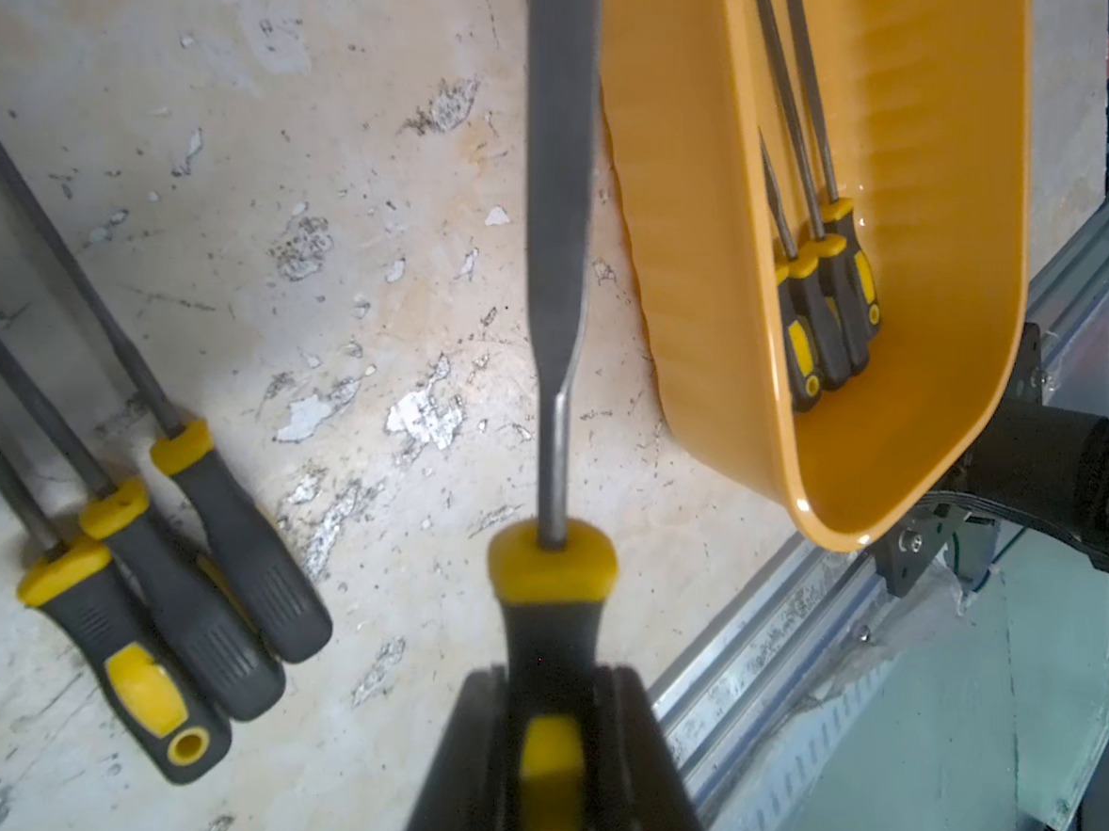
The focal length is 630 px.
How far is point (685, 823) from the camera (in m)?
0.064
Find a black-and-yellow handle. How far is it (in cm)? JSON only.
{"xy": [72, 583], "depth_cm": 12.9}
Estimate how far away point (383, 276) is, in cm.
17.1
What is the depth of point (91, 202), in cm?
13.3
